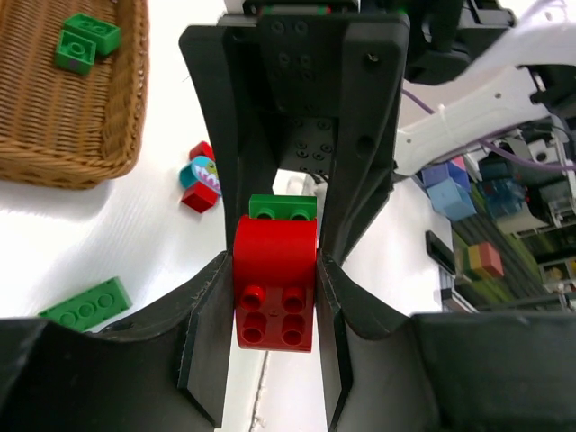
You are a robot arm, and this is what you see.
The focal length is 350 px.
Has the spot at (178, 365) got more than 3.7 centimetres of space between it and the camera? yes
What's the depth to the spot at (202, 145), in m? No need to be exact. 0.45
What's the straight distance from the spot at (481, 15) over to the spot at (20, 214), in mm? 396
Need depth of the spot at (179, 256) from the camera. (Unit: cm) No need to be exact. 41
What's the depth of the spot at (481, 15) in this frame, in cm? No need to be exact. 23
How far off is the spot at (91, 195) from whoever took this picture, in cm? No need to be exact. 36
